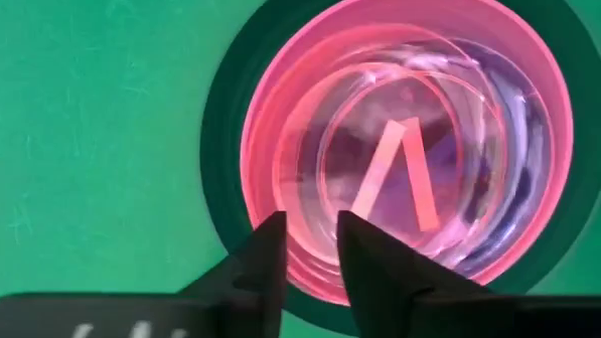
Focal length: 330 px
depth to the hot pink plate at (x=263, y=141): 8.2 inches
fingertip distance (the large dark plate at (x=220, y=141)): 4.9 inches
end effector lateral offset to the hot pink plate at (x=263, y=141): left by 0.9 inches
